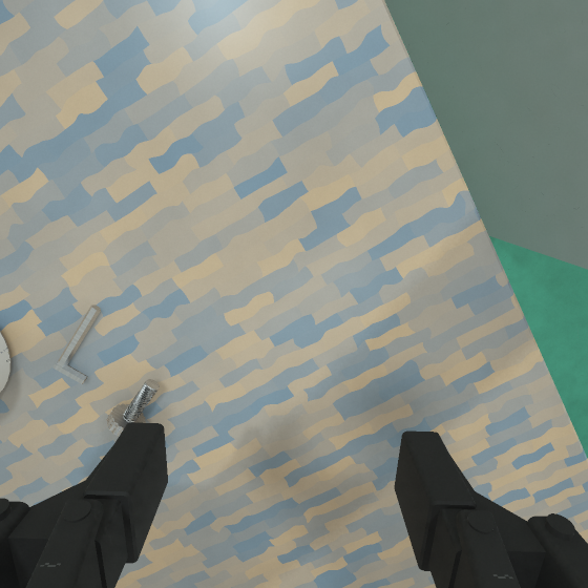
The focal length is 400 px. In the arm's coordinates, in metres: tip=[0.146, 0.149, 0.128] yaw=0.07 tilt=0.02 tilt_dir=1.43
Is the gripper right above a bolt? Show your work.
Bolt: at (132, 411)
Spot straight below the gripper: (287, 286)
Gap right in the image ≈ -0.099 m
Gap up in the image ≈ -0.084 m
Image right, in the arm's axes = (cos(yaw), sin(yaw)) = (cos(0.07), sin(0.07)) = (0.998, 0.070)
Image up, in the arm's axes = (-sin(yaw), cos(yaw)) = (-0.070, 0.998)
Move = gap right · image right + gap up · image up = -0.099 · (0.998, 0.070) + (-0.084) · (-0.070, 0.998) = (-0.093, -0.091) m
New position = tip + move = (0.146, 0.149) + (-0.093, -0.091) = (0.053, 0.058) m
Distance to move = √((-0.093)² + (-0.091)²) = 0.130 m
Lined up (within 0.02 m)? 0.130 ≥ 0.02, so no
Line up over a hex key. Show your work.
Hex key: at (75, 345)
Spot straight below the gripper: (287, 286)
Gap right in the image ≈ -0.136 m
Gap up in the image ≈ -0.044 m
Image right, in the arm's axes = (cos(yaw), sin(yaw)) = (cos(0.07), sin(0.07)) = (0.998, 0.070)
Image up, in the arm's axes = (-sin(yaw), cos(yaw)) = (-0.070, 0.998)
Move = gap right · image right + gap up · image up = -0.136 · (0.998, 0.070) + (-0.044) · (-0.070, 0.998) = (-0.133, -0.053) m
New position = tip + move = (0.146, 0.149) + (-0.133, -0.053) = (0.013, 0.096) m
Distance to move = √((-0.133)² + (-0.053)²) = 0.143 m
Lined up to begin with (within 0.02 m)? 0.143 ≥ 0.02, so no
